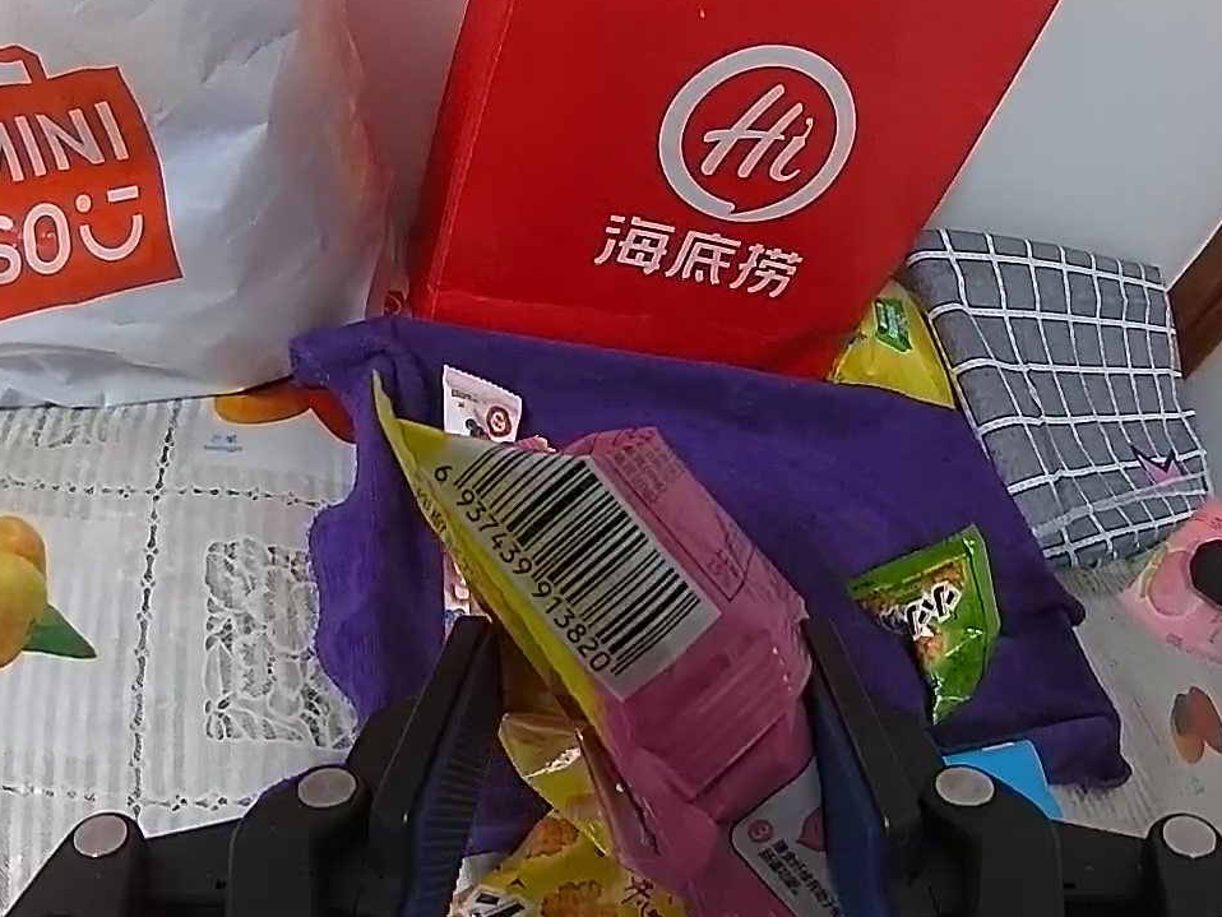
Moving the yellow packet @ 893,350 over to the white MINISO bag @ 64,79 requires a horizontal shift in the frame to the left.
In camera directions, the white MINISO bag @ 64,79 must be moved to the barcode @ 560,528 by 16.1 cm to the right, 11.8 cm down and 7.0 cm back.
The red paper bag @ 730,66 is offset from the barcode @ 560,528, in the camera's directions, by 4.4 cm to the right, 15.1 cm up and 17.3 cm forward.
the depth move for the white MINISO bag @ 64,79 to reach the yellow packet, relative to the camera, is farther
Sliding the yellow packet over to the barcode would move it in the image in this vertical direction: down.
